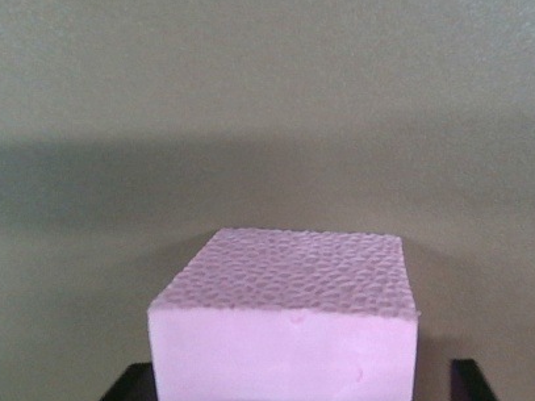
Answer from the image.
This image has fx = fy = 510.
Tell me how far the end effector's fingertips are from the placed pink foam cube at column 291, row 372. Answer in a sentence. Answer: Measured at the fingertips, my distance to the placed pink foam cube at column 291, row 372 is 5 centimeters.
